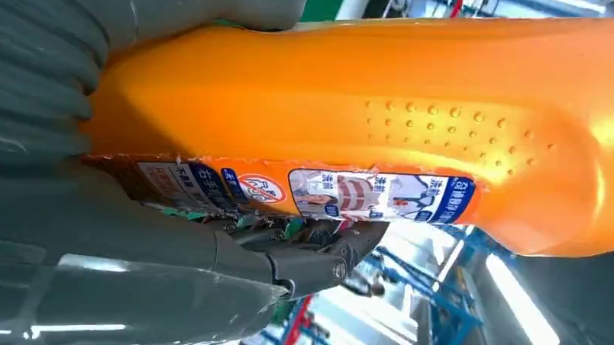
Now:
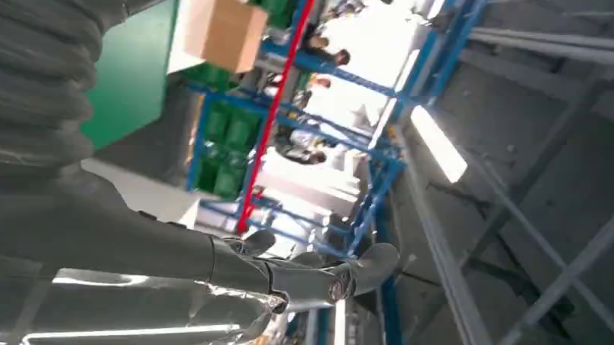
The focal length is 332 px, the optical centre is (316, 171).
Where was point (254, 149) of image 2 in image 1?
hidden
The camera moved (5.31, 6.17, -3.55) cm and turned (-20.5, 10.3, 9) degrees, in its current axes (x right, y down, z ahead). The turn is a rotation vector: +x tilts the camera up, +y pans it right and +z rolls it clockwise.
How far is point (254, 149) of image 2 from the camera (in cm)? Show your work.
In image 1: hidden, so can't triangulate
Depth by eye ~ 286.2 cm
